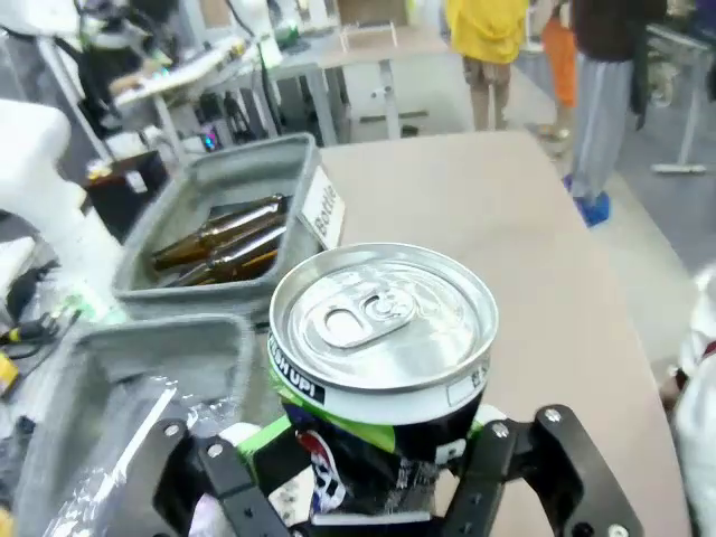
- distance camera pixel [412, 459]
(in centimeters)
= 9.4
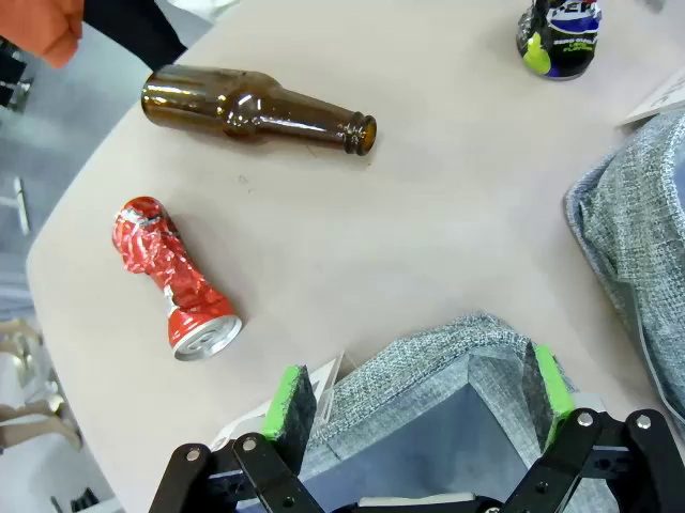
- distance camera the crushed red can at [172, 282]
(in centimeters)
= 24.4
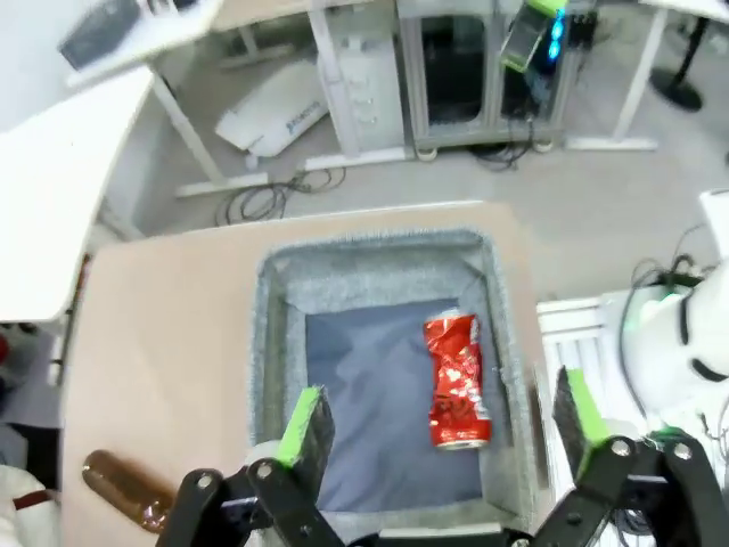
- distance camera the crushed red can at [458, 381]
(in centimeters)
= 34.9
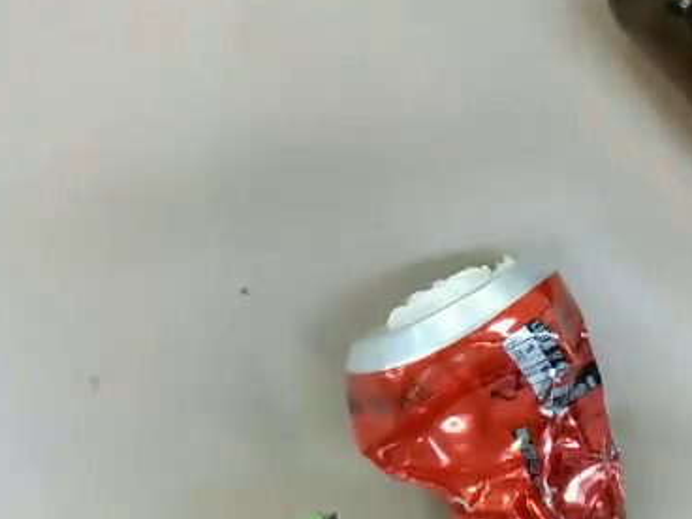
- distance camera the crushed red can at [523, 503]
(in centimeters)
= 13.8
